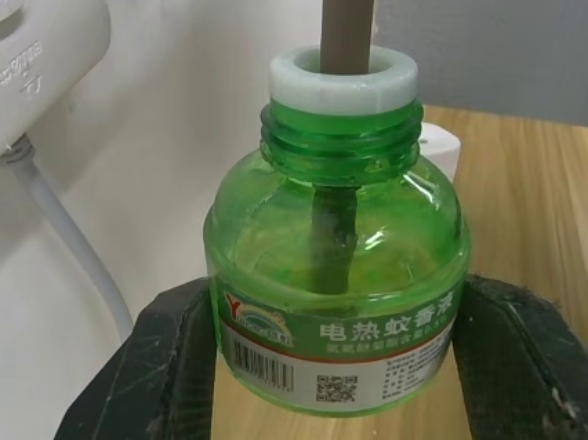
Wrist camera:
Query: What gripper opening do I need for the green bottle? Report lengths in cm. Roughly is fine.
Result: 4
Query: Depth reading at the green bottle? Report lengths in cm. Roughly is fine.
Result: 8
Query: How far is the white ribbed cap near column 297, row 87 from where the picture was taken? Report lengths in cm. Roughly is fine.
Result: 7
